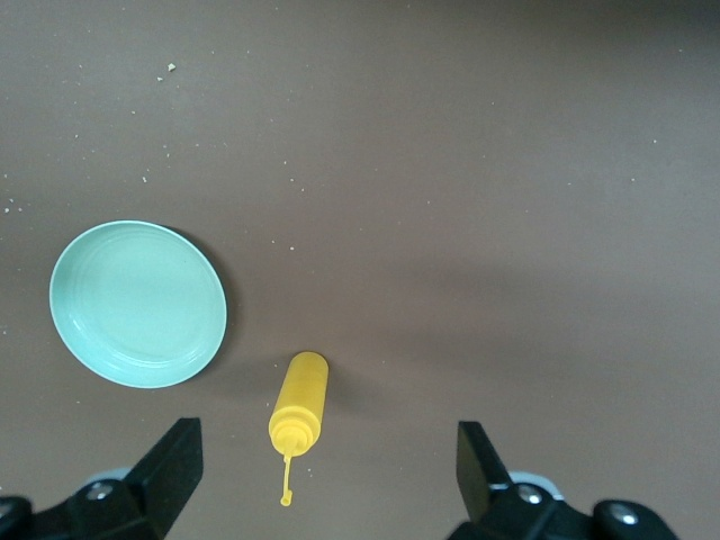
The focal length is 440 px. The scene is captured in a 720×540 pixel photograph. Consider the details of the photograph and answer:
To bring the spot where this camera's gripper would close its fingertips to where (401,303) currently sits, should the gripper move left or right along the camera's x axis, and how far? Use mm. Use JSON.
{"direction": "right", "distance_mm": 56}

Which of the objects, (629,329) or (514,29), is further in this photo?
(629,329)

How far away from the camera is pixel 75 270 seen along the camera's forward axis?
0.489 meters

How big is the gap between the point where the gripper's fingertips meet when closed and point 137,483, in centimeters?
7.0

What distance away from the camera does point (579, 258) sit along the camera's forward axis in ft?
1.674

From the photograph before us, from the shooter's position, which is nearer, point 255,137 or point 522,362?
point 255,137

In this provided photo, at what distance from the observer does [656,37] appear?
1.503 feet

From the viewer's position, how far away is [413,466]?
570 millimetres

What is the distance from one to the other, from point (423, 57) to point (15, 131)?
0.447 metres

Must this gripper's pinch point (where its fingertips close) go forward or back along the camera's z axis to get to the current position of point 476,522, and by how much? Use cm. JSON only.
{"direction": "back", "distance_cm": 7.4}

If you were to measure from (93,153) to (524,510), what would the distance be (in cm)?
53.4

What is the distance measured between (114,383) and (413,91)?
0.497 m

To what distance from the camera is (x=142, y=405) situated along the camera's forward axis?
1.786ft

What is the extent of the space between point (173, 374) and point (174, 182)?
0.224 metres

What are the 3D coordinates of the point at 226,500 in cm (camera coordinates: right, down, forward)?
(-18.2, 30.5, 57.8)

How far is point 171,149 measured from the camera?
0.474 meters

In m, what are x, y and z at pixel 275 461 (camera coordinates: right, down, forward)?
(-0.115, 0.248, 0.566)

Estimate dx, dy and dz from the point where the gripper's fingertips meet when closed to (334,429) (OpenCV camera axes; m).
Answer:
(-0.025, 0.141, 0.392)

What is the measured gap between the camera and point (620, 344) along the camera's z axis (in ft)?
1.758

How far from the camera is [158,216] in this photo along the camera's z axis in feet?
1.610

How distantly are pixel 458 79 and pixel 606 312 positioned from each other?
1.072 feet

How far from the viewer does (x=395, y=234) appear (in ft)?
1.641

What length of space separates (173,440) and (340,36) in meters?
0.439

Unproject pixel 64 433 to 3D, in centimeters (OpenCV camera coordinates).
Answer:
(-38.2, 20.7, 55.2)

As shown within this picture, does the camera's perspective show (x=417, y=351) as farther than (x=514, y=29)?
Yes
